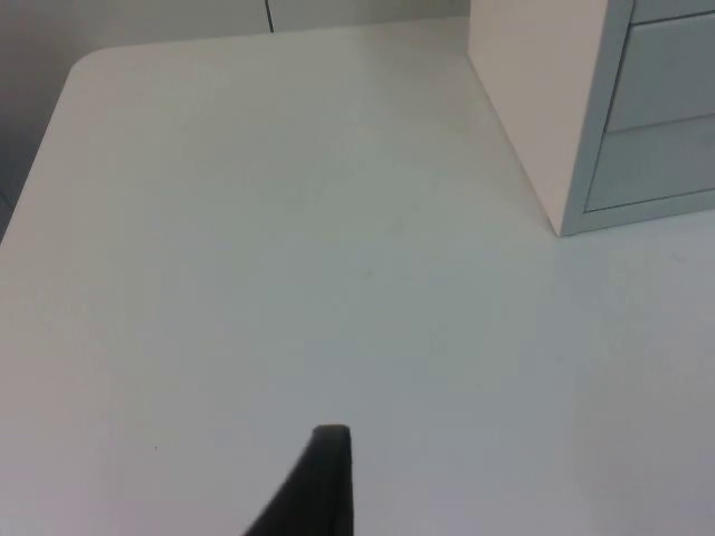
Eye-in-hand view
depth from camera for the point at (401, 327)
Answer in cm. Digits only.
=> 48.0
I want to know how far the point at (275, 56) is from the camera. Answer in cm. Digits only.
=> 70.7
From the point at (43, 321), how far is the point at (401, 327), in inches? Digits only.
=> 10.3
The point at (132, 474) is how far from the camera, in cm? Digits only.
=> 42.3
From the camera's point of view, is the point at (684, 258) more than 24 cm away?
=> yes
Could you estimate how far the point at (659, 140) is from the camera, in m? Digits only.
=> 0.465
